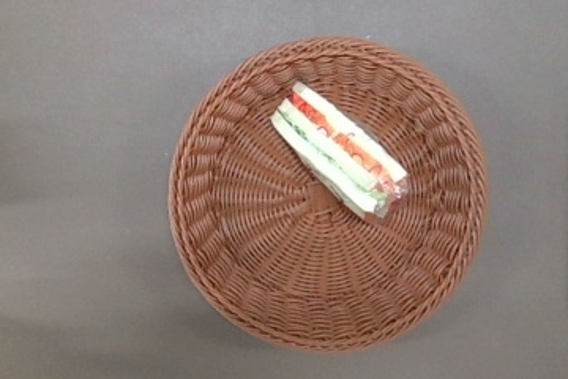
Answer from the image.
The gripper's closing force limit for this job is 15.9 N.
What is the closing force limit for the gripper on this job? The closing force limit is 15.9 N.
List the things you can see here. A round brown woven basket, a clear-wrapped layered food item and a grey surface.
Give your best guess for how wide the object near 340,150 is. 55 mm
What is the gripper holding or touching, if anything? Nothing; no gripper is visible.
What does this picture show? A wrapped item that looks like a sandwich, with pale, red and green layers, lies in a round brown woven basket on a plain grey surface.
